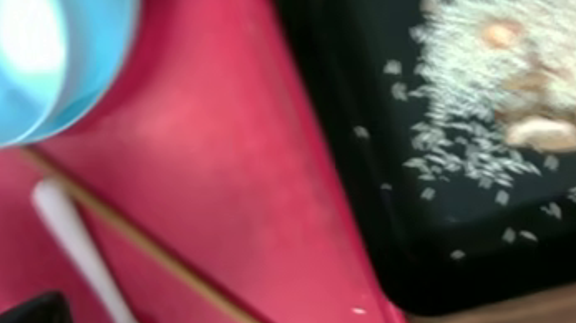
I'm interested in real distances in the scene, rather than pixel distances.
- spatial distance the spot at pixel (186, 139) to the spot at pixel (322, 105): 9 centimeters
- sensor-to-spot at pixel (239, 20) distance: 30 centimeters
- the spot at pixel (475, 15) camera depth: 26 centimeters
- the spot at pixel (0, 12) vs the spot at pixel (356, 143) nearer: The spot at pixel (356, 143)
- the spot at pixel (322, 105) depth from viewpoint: 28 centimeters
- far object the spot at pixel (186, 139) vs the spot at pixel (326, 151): The spot at pixel (186, 139)
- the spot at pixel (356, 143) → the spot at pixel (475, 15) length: 9 centimeters
